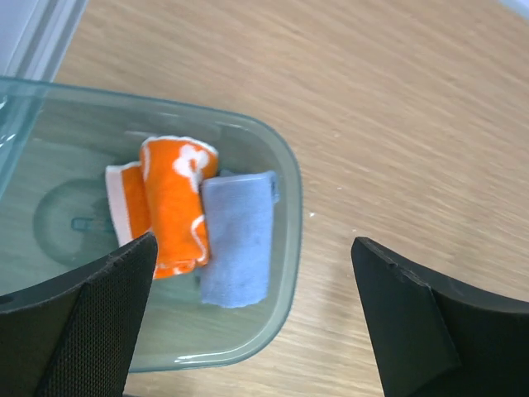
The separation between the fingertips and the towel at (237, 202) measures 0.173 m.
